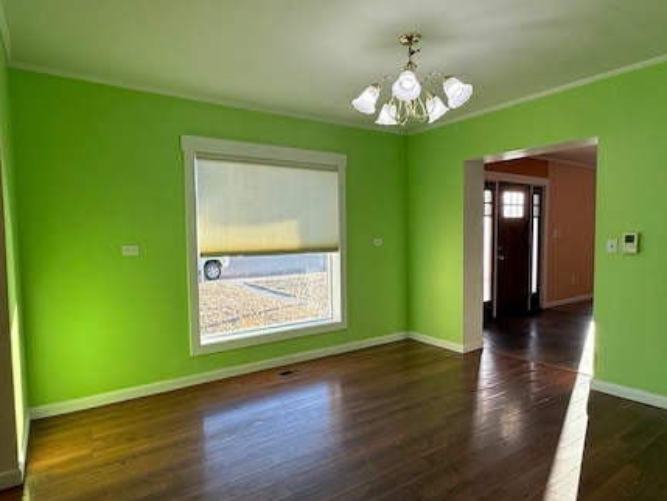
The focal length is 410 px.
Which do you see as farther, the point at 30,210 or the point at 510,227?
the point at 510,227

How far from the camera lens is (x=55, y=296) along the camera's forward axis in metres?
2.87

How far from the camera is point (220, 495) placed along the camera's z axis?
2.04 meters

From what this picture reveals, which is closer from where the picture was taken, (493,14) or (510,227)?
(493,14)

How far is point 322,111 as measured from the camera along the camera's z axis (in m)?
4.03

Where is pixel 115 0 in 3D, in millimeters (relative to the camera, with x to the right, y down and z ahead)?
(-1130, -1287, 2069)

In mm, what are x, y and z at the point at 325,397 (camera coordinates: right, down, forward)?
(-72, 1196, 3277)

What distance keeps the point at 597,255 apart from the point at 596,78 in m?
1.40

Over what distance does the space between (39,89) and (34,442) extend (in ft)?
7.94

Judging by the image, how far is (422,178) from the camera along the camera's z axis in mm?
4848

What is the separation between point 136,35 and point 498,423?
3429 mm

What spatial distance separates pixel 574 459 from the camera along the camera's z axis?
241 centimetres

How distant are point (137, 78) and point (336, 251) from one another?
243cm

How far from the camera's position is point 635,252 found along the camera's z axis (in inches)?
127

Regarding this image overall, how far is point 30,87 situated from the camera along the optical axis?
9.08 ft

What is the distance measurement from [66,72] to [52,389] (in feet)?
7.64

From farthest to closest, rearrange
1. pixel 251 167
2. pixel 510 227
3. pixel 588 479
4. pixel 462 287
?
pixel 510 227, pixel 462 287, pixel 251 167, pixel 588 479

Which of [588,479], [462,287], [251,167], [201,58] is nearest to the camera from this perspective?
[588,479]

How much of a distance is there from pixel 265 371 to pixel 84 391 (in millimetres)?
1536

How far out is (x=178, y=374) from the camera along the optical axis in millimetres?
3429

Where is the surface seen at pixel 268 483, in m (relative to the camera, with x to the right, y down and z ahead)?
(-0.36, 1.26, 2.16)

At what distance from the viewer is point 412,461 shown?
7.81 ft

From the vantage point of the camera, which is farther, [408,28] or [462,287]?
[462,287]
